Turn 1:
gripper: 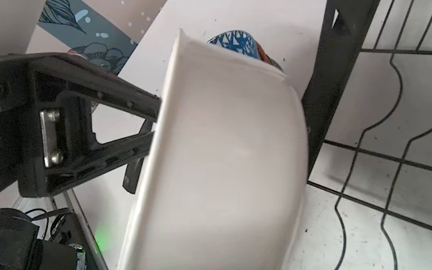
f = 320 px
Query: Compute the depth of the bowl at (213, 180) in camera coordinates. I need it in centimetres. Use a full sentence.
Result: From the lens, the bowl at (213, 180) is about 9.3cm away.
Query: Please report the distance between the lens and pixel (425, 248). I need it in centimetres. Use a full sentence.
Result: The range from the camera to pixel (425, 248) is 21.6cm.
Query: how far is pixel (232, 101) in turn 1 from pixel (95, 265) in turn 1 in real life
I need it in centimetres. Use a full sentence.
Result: The actual distance between pixel (95, 265) in turn 1 and pixel (232, 101) in turn 1 is close to 42.5cm.
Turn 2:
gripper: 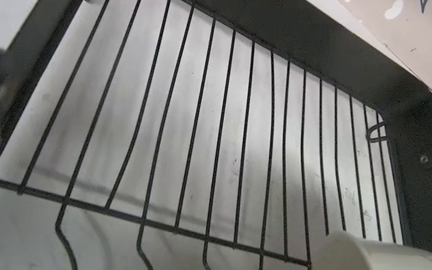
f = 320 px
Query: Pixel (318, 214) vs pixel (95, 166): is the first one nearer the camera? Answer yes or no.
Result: No
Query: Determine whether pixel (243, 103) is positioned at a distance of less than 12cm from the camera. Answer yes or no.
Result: No
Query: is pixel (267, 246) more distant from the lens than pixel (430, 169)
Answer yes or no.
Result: No
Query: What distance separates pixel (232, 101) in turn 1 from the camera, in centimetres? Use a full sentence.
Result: The image puts pixel (232, 101) in turn 1 at a depth of 10.1cm.
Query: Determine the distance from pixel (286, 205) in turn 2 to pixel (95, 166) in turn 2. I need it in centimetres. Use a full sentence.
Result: The straight-line distance between pixel (286, 205) in turn 2 and pixel (95, 166) in turn 2 is 13.0cm.
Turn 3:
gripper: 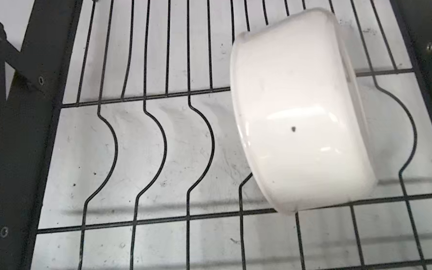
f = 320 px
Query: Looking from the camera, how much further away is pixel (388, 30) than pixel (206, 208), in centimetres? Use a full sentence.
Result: Behind pixel (206, 208), at a greater camera distance, sits pixel (388, 30), by 4.4cm.
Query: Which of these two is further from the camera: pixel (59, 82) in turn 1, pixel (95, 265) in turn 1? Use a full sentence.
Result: Checking pixel (59, 82) in turn 1 against pixel (95, 265) in turn 1, the farther from the camera turns out to be pixel (95, 265) in turn 1.
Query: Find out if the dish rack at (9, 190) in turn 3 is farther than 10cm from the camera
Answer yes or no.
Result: Yes
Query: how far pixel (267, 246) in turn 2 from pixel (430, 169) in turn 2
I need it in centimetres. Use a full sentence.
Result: The distance from pixel (267, 246) in turn 2 to pixel (430, 169) in turn 2 is 14.9cm.
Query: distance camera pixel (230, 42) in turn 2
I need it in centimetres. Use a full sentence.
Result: Along the camera's viewing axis, pixel (230, 42) in turn 2 is 26.5cm out.
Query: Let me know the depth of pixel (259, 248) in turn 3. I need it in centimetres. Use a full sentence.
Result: The distance between the lens and pixel (259, 248) in turn 3 is 21.9cm.
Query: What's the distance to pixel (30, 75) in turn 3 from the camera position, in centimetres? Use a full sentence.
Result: Seen from the camera, pixel (30, 75) in turn 3 lies at a depth of 22.6cm.
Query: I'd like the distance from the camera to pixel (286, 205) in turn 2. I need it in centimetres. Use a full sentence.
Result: Looking through the camera, pixel (286, 205) in turn 2 is about 23.1cm away.
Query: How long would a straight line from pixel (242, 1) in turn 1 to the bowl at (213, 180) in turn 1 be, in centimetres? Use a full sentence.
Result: A straight line from pixel (242, 1) in turn 1 to the bowl at (213, 180) in turn 1 would be 44.7cm long.
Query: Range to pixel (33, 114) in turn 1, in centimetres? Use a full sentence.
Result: The camera sees pixel (33, 114) in turn 1 at a depth of 15.9cm.
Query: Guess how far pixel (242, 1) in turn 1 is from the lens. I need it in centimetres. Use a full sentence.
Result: The depth at pixel (242, 1) in turn 1 is 49.0cm.
